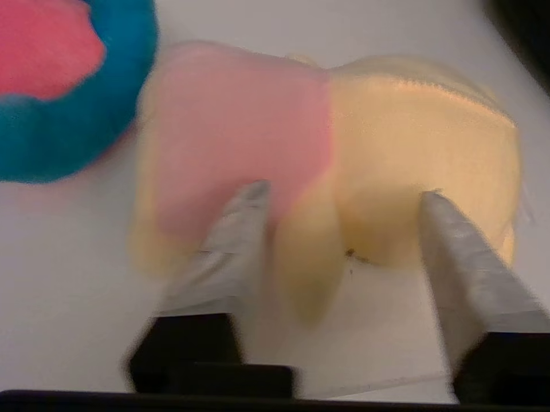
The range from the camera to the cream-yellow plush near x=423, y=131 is 14.9 cm.
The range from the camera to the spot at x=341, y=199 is 15.5 cm.
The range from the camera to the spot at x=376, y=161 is 15.0 cm.
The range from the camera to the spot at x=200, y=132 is 15.7 cm.
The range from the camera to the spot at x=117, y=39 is 17.0 cm.
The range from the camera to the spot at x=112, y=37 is 16.9 cm.
